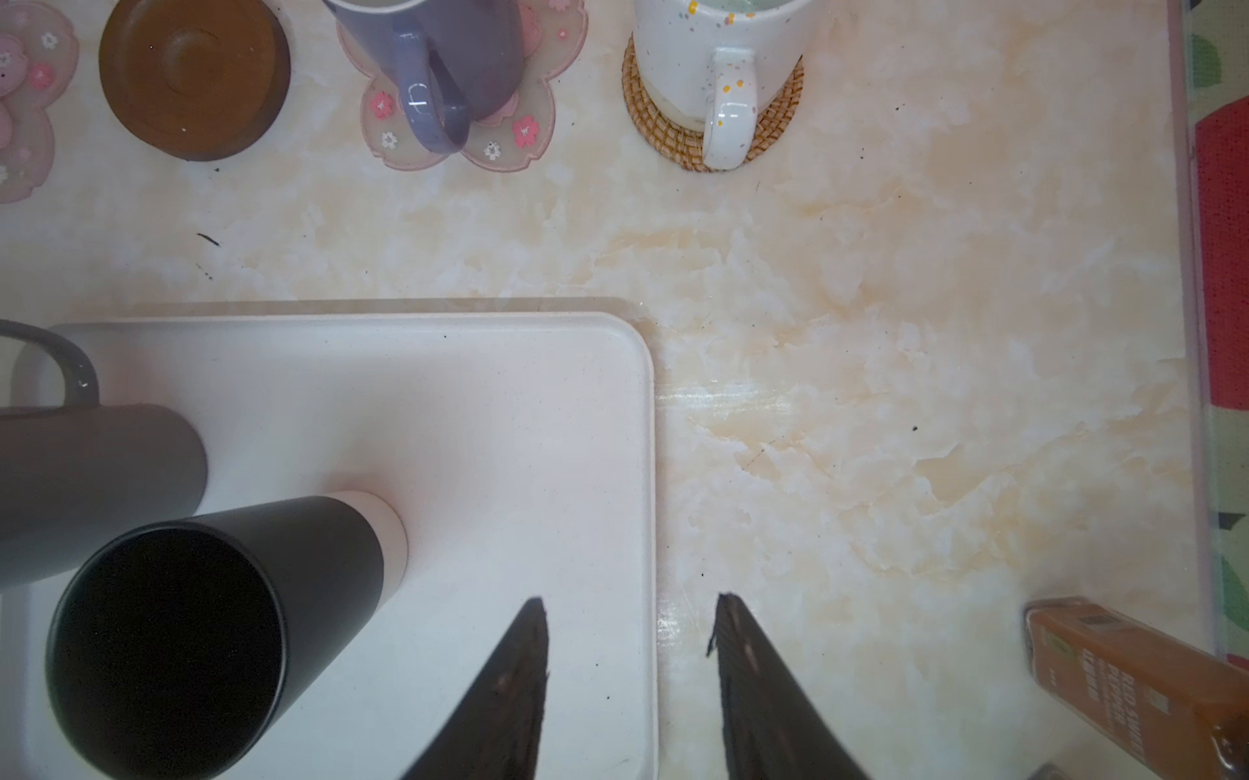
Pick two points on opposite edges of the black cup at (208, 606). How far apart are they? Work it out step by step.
Physical size ≈ 8.3 cm
Edge pixels: (129, 533), (301, 692)
Size in the image = √((301 − 129)² + (692 − 533)²) = 234 px
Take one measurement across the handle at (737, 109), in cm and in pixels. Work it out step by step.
Physical size ≈ 1.9 cm
Edge pixels: (708, 106), (756, 112)
Size in the image = √((756 − 708)² + (112 − 106)²) = 48 px
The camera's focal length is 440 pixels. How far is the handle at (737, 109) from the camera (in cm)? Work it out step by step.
Distance from the camera = focal length × physical size / size in the image = 440 × 1.9 / 48 = 17.4 cm
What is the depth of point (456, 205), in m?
0.270
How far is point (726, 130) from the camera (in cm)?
18.0
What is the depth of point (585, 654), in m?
0.254
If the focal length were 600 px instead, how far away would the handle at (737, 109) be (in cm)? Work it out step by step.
Distance from the camera = focal length × physical size / size in the image = 600 × 1.9 / 48 = 23.8 cm
